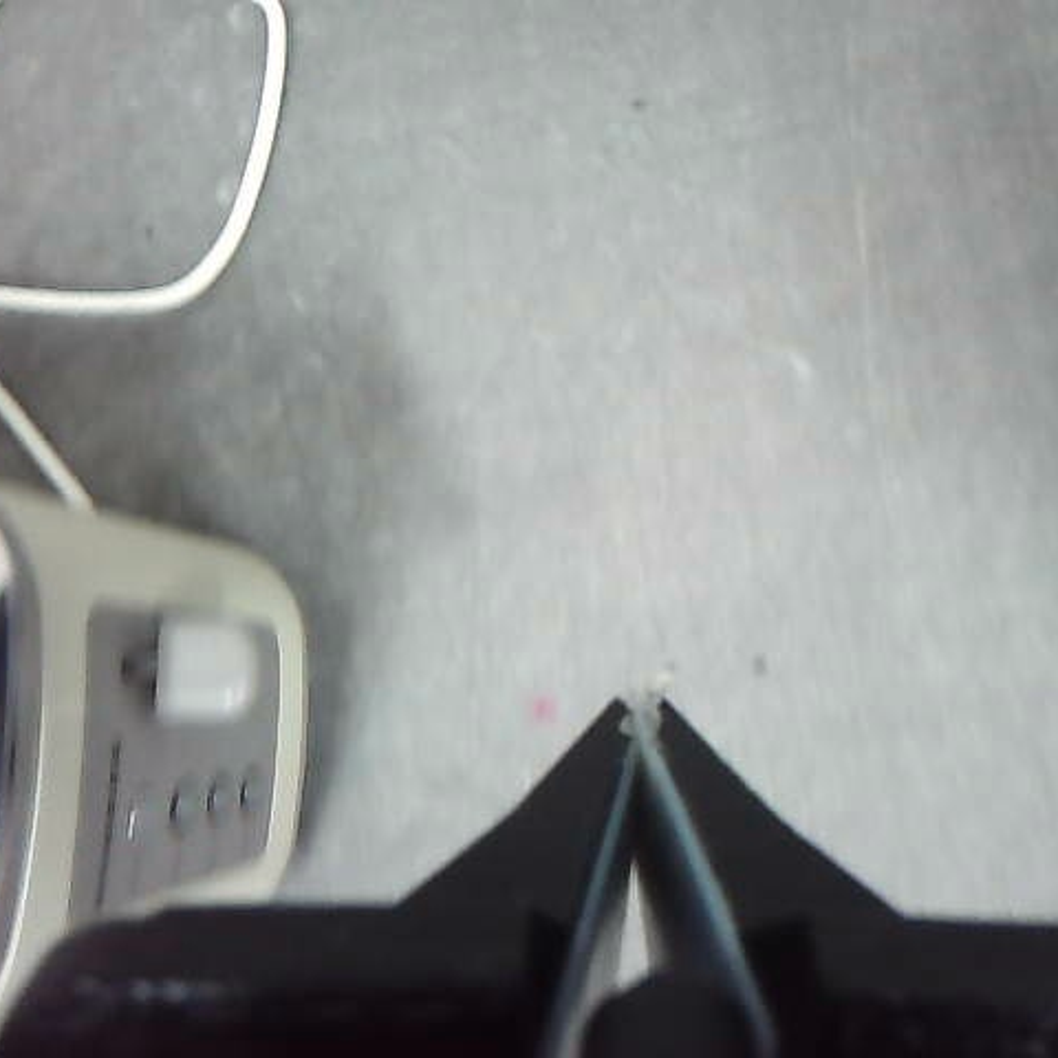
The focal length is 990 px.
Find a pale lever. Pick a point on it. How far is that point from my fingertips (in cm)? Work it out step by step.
Where the fingertips would meet: at (655, 717), depth: about 13.4 cm
Pale lever: at (206, 668), depth: about 26.9 cm
Forward = object depth - fingertip depth = 26.9 - 13.4 = 13.5 cm
Right of the fingertips: about -12.1 cm
Down from the fingertips: about 1.3 cm
Total distance = sqrt(forward^2 + right^2 + down^2) = sqrt(13.5^2 + (-12.1)^2 + 1.3^2) = 18.2 cm
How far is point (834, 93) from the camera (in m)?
0.429
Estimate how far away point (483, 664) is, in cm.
40.3
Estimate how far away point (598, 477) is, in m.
0.411
